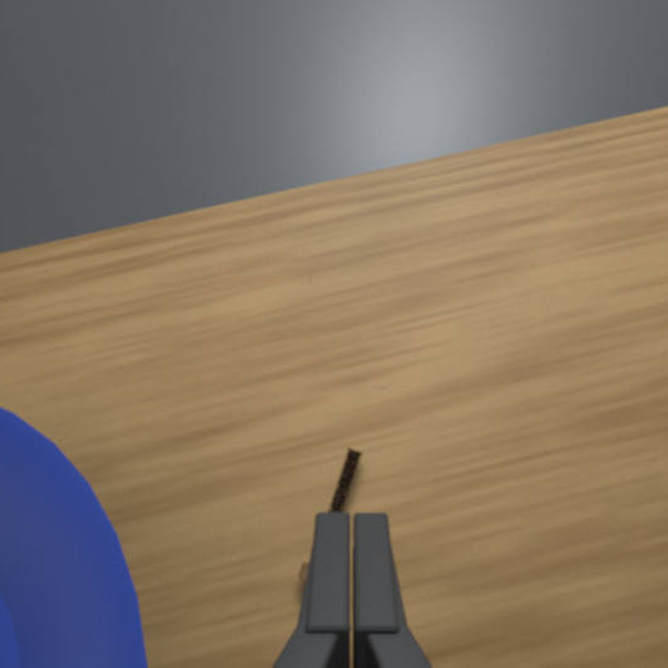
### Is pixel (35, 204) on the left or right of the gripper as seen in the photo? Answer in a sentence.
Aligning the TCP with pixel (35, 204) requires a shift to the left.

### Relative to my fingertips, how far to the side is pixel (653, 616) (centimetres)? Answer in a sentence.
To line the gripper up with pixel (653, 616), it needs to move 8.1 centimetres right.

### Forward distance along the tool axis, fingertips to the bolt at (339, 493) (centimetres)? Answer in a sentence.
The bolt at (339, 493) lies ahead of the gripper tips, along the gripper axis, by 2.5 centimetres.

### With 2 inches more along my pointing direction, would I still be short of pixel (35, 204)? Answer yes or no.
yes

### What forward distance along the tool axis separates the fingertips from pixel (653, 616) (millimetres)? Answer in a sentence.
The approach depth from the fingertips to pixel (653, 616) is about 5 millimetres.

